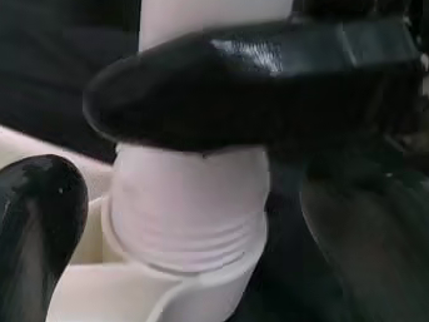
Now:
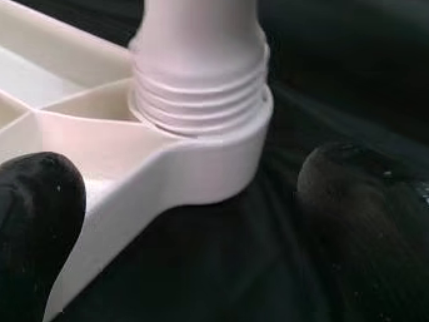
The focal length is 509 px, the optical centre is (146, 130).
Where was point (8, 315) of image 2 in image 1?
on the gripper
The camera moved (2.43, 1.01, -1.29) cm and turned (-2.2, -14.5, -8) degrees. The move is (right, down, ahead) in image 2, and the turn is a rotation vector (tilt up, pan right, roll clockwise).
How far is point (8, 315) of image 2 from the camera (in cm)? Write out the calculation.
In image 1: it moves with the camera, so can't triangulate
Depth by eye: about 6.4 cm
